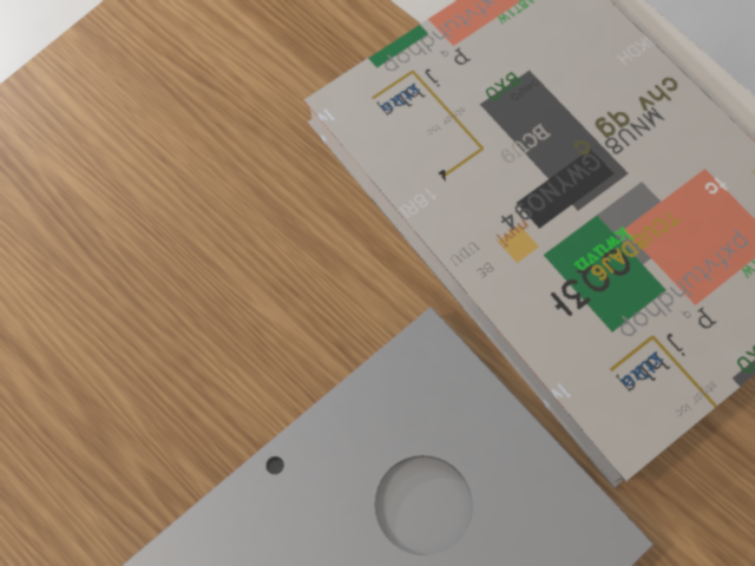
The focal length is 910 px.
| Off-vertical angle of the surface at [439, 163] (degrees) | 90 |
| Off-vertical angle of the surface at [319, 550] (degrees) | 90 |
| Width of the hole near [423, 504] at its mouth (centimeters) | 3.7 |
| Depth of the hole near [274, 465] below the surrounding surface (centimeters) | 0.9 |
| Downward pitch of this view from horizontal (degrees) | 70 |
